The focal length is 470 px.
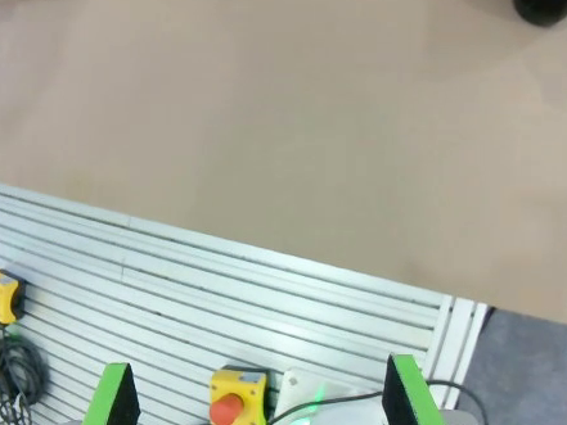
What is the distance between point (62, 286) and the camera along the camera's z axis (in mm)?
747

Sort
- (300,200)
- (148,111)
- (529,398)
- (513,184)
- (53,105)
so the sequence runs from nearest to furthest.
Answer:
(513,184)
(300,200)
(148,111)
(53,105)
(529,398)

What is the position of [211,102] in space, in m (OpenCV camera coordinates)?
(-0.078, -0.122, 0.502)

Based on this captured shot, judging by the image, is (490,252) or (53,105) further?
(53,105)

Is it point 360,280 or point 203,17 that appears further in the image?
point 360,280

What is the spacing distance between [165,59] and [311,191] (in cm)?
23.1

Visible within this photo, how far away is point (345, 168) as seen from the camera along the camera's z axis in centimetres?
46.8

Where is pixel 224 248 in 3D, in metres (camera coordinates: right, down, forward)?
(-0.083, 0.051, 0.656)

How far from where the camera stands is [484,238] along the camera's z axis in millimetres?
435

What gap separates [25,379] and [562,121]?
945mm

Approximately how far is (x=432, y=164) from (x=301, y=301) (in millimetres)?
278

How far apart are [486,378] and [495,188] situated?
3.475ft

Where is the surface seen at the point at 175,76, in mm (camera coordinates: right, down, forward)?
(-122, -157, 512)

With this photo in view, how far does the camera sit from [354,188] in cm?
46.7

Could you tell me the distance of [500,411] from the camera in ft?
4.091

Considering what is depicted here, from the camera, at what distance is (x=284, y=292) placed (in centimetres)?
63.5

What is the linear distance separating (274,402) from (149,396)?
0.222 metres

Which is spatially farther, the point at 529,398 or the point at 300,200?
the point at 529,398

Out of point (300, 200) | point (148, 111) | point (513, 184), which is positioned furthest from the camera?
point (148, 111)

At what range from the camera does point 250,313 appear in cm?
65.1

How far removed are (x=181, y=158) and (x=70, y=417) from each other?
0.592 m

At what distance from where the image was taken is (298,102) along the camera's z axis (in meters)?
0.476

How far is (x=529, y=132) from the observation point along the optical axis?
1.362 feet
